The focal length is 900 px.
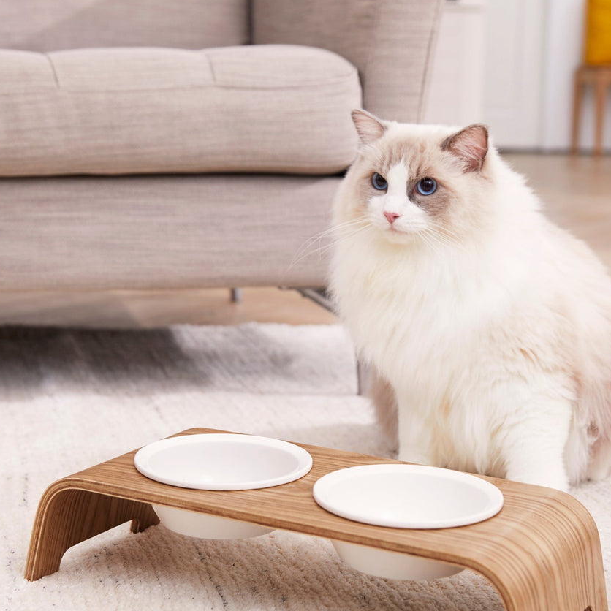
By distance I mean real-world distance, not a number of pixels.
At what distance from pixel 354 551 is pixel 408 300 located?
0.35 meters

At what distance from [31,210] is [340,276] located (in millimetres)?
608

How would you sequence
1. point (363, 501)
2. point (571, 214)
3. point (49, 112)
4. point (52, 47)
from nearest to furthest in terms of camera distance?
point (363, 501) → point (49, 112) → point (52, 47) → point (571, 214)

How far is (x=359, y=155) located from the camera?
1.08m

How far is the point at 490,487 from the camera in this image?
83 cm

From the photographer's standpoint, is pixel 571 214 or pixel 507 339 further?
pixel 571 214

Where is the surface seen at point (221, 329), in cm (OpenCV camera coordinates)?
(-19, 6, 203)

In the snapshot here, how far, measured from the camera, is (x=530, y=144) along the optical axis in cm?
601

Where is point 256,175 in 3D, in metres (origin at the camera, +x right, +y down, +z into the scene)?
(-0.08, -0.22, 1.54)

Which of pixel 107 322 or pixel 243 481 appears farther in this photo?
pixel 107 322

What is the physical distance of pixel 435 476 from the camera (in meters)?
0.87

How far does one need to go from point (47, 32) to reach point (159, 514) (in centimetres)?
151

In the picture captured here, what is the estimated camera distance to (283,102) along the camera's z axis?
4.76ft

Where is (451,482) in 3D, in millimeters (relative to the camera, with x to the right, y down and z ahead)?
(140, 169, 858)

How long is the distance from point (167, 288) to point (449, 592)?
0.81m

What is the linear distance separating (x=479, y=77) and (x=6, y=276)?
1.95 m

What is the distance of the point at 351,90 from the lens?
1.50m

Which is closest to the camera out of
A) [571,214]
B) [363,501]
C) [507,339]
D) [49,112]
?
[363,501]

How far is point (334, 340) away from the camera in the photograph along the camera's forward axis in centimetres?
193

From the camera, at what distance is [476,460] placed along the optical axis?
1.11 m

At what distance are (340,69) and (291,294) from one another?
97 centimetres

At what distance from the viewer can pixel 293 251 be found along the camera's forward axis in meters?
1.54

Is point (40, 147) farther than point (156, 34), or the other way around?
point (156, 34)
